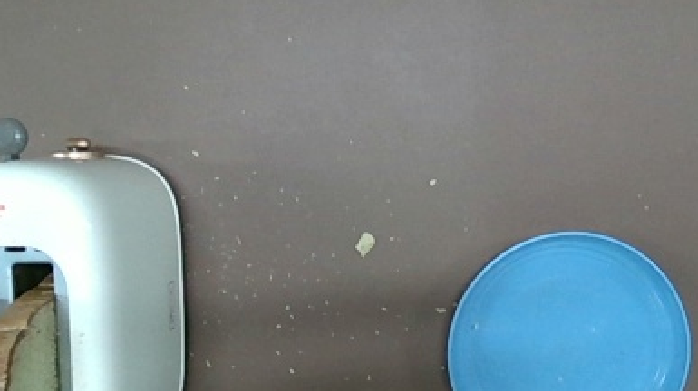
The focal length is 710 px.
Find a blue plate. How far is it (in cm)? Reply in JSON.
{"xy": [568, 353], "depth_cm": 58.4}
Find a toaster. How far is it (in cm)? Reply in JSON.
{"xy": [86, 218], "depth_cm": 42.4}
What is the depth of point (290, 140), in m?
0.577
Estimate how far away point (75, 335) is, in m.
0.422
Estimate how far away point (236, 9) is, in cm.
56.9
